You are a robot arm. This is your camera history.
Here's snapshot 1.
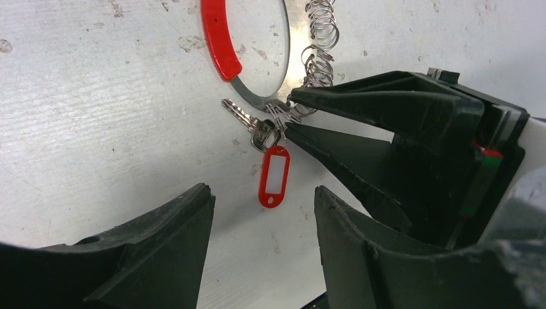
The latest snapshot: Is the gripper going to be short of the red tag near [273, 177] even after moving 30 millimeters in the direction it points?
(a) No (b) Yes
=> b
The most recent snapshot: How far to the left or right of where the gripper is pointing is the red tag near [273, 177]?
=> right by 6 millimeters
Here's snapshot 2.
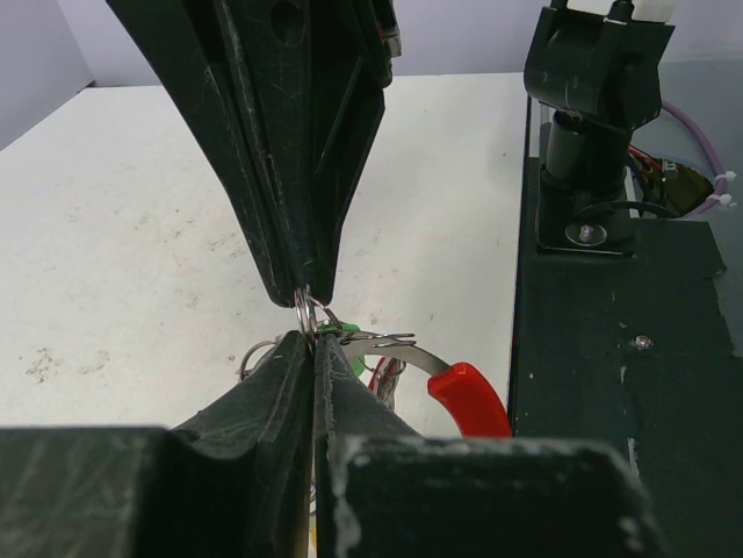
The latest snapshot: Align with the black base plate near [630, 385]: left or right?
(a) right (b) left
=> a
